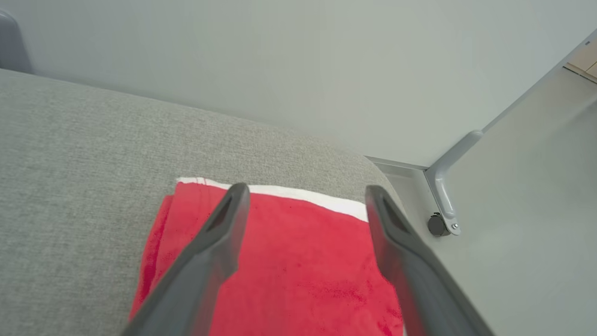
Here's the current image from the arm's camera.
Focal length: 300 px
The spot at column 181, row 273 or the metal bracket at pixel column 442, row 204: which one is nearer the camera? It looks like the spot at column 181, row 273 is nearer.
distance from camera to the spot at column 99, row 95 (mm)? Roughly 236 millimeters.
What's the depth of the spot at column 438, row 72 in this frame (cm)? Its depth is about 56.3 centimeters.
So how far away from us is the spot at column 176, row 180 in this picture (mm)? It's about 206 millimeters away.
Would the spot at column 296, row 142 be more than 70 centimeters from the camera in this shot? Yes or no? No
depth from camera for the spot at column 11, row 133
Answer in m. Its depth is about 0.183 meters.
